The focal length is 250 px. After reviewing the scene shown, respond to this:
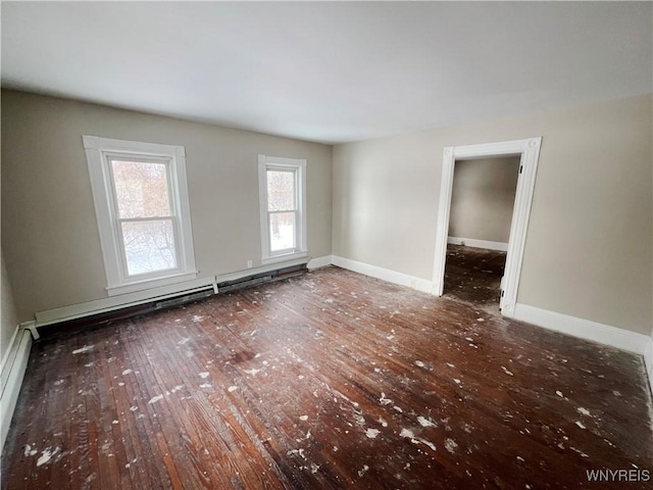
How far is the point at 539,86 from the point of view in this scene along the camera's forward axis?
2064 mm

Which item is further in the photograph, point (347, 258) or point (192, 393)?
point (347, 258)

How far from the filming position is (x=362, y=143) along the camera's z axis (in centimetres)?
442

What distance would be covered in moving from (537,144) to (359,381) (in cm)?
303

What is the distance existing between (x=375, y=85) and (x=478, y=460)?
2.66 meters

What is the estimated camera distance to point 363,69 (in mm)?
1834

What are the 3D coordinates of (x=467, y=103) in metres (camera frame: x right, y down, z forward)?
(1.38, -1.38, 2.49)

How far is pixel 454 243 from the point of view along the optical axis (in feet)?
23.7

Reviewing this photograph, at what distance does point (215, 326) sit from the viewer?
2906 millimetres

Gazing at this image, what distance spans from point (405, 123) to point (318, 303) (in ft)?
8.60

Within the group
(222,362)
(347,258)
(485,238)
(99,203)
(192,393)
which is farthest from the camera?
(485,238)

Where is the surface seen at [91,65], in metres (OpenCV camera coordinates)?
(-1.67, -1.27, 1.81)

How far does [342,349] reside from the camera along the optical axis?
248 centimetres

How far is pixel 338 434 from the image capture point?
5.24ft

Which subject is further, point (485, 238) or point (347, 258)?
point (485, 238)

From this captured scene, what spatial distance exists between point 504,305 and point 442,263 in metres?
0.90

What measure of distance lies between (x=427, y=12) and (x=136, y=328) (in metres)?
3.70

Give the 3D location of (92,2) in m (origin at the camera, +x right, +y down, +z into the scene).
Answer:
(-1.09, -1.13, 1.19)

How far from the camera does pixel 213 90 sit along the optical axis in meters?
2.23

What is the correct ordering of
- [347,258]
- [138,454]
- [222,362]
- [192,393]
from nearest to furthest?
[138,454], [192,393], [222,362], [347,258]

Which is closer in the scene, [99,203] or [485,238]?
[99,203]

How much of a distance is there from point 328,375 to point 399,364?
0.65 m

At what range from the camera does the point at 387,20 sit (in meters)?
1.30
